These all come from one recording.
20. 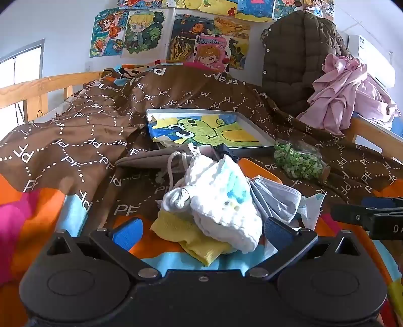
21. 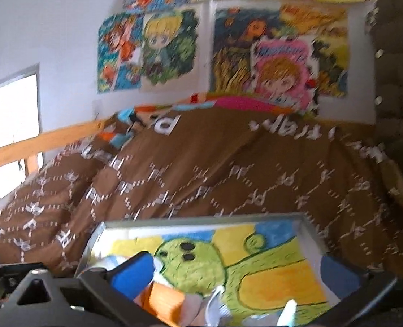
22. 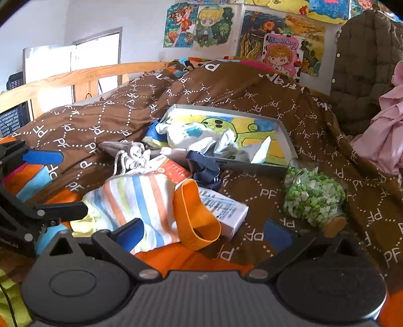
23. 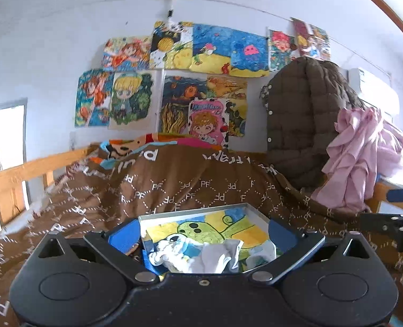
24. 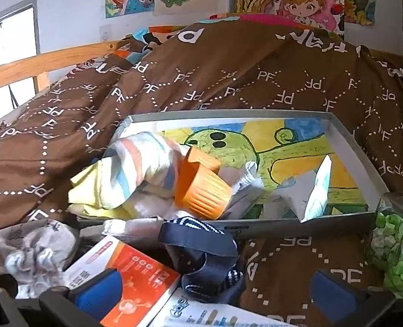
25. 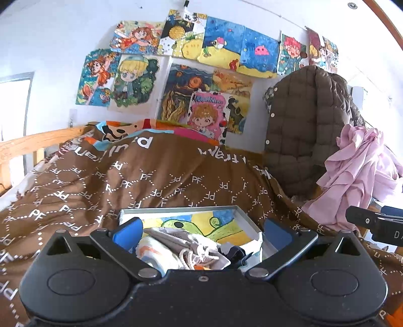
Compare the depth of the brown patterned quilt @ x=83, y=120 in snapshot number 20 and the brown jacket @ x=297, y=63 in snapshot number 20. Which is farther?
The brown jacket.
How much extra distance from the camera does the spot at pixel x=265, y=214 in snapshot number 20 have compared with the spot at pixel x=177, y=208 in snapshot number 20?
4.1cm.
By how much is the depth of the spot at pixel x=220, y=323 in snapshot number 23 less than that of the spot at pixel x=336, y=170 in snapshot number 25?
53.4cm.
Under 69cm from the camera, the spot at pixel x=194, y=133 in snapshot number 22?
Yes.
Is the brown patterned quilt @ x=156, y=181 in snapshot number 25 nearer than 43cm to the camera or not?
No.
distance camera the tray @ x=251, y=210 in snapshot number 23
61.1cm.
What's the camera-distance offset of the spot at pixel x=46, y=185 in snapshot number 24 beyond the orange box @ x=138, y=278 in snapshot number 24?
14.5cm.
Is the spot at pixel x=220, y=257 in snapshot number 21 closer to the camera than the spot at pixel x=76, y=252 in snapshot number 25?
No.
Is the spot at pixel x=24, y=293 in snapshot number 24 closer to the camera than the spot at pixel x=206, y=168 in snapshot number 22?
Yes.
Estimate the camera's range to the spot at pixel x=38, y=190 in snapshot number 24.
34.1cm.
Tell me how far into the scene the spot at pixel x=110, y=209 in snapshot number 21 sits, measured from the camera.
48.2cm.
